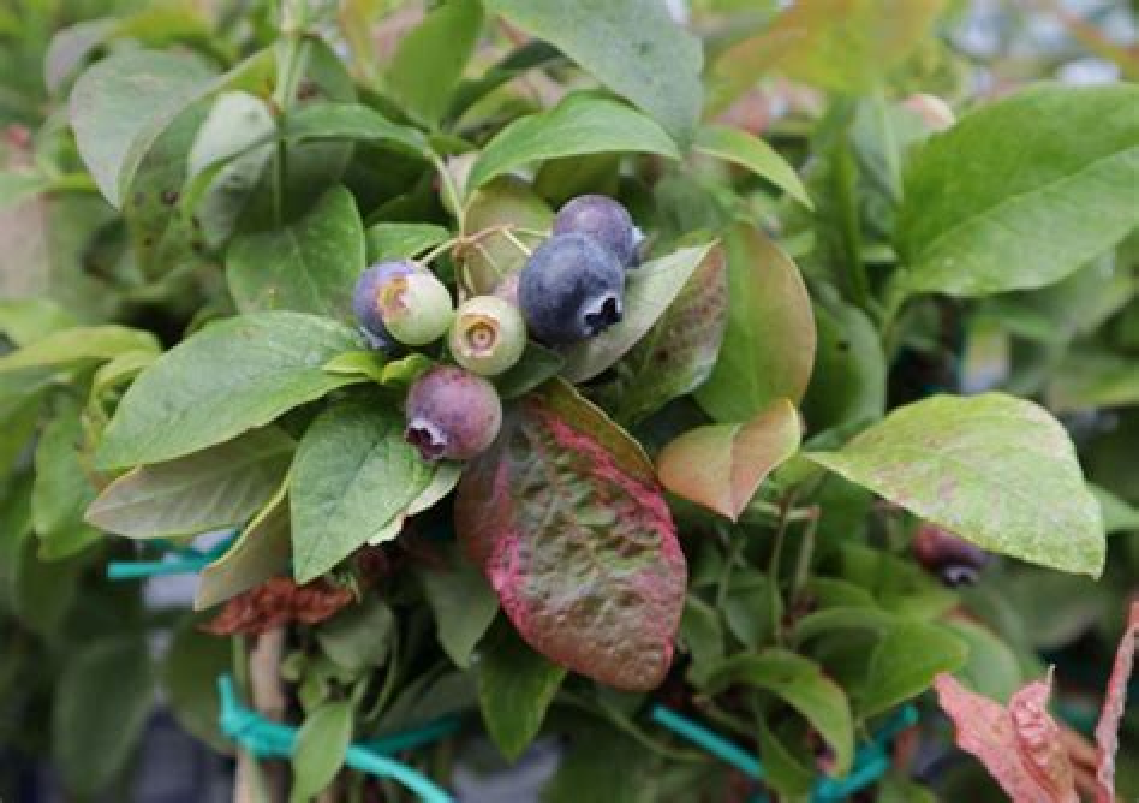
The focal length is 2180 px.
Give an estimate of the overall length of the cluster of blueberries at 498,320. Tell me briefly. The length of the cluster of blueberries at 498,320 is about 3.9 centimeters.
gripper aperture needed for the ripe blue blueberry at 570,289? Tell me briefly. The estimated width of the ripe blue blueberry at 570,289 is 1.5 centimeters.
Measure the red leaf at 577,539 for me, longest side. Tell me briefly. The length of the red leaf at 577,539 is about 4.4 centimeters.
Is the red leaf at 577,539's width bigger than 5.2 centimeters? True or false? false
